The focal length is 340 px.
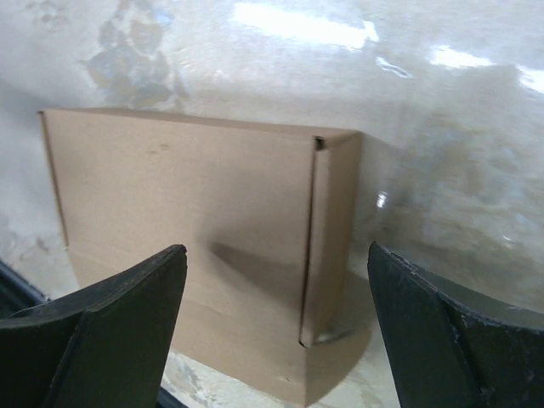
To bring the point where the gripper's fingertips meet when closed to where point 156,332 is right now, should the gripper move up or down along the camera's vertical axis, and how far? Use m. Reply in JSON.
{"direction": "down", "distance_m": 0.024}

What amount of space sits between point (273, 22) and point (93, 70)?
151 millimetres

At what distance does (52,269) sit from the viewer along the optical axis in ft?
1.172

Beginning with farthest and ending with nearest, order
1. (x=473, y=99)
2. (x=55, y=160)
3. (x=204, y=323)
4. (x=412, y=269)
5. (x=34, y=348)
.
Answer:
(x=55, y=160) > (x=204, y=323) > (x=473, y=99) > (x=412, y=269) > (x=34, y=348)

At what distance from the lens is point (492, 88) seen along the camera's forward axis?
132mm

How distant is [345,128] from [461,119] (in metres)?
0.050

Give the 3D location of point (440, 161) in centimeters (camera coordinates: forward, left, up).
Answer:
(14.8, -7.2, 2.1)

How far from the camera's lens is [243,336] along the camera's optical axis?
0.167m

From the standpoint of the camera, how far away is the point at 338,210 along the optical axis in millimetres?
147

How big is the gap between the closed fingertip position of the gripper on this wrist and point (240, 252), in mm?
16

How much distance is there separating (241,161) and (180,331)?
0.369 ft

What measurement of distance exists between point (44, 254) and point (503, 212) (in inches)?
16.23

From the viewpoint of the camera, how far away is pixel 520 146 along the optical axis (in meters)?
0.132

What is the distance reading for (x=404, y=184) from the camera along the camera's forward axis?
15.8 centimetres

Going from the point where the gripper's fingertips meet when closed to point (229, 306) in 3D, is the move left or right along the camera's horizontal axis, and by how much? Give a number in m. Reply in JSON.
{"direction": "left", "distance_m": 0.023}

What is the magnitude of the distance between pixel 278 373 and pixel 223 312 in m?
0.041

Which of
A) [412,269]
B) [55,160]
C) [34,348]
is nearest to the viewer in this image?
[34,348]

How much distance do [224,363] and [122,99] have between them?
18.7cm

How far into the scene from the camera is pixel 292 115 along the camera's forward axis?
17.6 cm

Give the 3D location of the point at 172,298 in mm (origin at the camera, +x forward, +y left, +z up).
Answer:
(129, 41, -35)

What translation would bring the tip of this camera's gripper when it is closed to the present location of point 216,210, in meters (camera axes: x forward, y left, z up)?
(0.001, 0.027, 0.017)

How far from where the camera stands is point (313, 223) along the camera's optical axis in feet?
0.429

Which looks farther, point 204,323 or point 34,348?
point 204,323

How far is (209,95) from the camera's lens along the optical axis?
0.646 feet

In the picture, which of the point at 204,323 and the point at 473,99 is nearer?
the point at 473,99

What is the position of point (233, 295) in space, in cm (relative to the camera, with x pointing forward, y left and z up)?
(16.1, 2.2, -4.1)

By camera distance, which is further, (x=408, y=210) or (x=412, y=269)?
(x=408, y=210)
